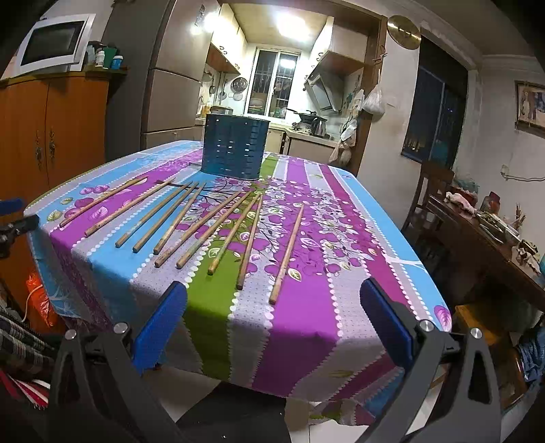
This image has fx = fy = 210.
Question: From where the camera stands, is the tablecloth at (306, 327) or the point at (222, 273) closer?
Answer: the tablecloth at (306, 327)

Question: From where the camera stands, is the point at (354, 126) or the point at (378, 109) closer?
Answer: the point at (378, 109)

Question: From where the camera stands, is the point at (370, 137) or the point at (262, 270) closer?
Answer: the point at (262, 270)

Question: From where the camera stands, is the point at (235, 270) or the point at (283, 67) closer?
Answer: the point at (235, 270)

